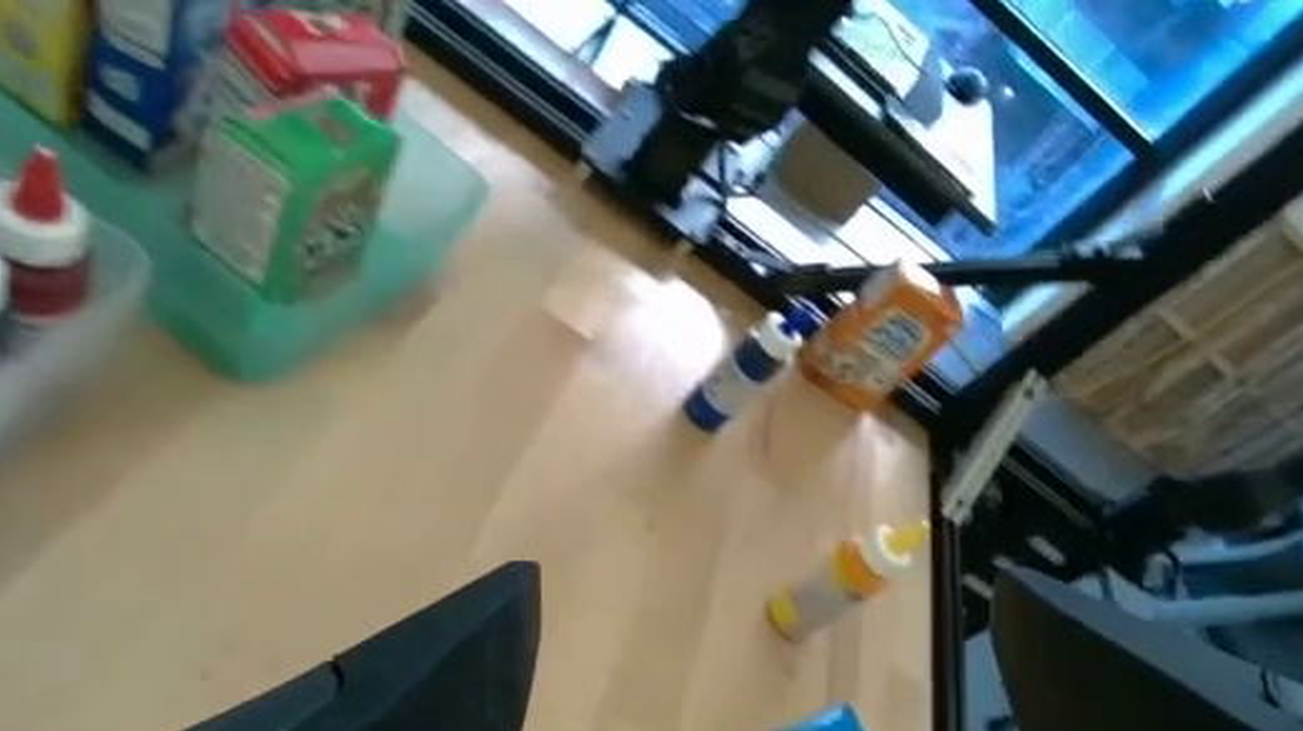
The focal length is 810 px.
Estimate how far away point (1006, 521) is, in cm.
83.1
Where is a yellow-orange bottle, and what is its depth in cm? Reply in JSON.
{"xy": [873, 554], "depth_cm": 46.3}
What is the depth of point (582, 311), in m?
0.581
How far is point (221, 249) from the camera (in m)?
0.347
